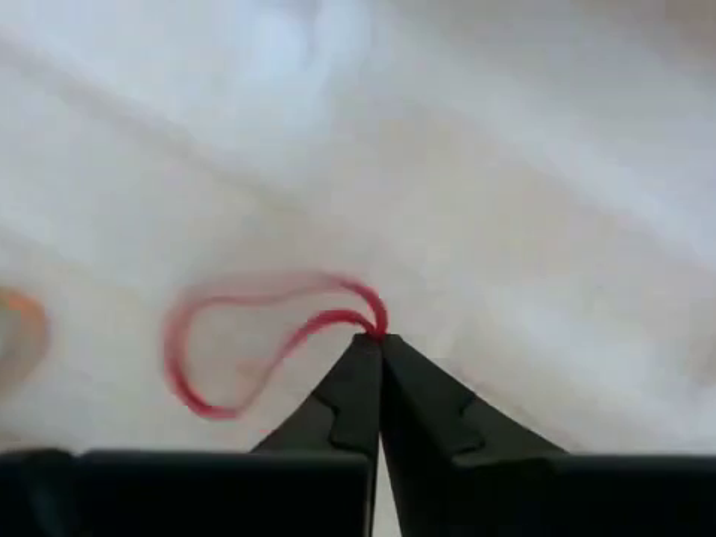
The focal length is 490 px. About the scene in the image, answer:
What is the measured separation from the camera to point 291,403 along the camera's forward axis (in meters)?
0.139

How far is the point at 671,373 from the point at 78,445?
7.13 inches

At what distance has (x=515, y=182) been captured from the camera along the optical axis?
0.140 metres

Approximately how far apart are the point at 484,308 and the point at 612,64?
7.7 centimetres

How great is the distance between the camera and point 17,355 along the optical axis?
12.4 cm

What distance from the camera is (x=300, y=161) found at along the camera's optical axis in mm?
129

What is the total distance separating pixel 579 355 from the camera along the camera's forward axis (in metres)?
0.152

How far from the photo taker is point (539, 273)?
14.5cm

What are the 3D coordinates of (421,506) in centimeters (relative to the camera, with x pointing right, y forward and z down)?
(0.9, 7.1, 3.5)

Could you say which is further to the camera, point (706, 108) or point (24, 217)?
point (706, 108)

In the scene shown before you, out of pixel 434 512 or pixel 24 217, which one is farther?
pixel 24 217

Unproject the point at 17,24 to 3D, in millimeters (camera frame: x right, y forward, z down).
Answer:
(-82, 112, -59)

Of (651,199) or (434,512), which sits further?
(651,199)

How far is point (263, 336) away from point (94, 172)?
2.42 inches

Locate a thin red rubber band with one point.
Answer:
[245,346]

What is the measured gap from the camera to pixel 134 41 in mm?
117

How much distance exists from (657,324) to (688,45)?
0.268 feet

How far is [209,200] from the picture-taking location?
0.414 ft
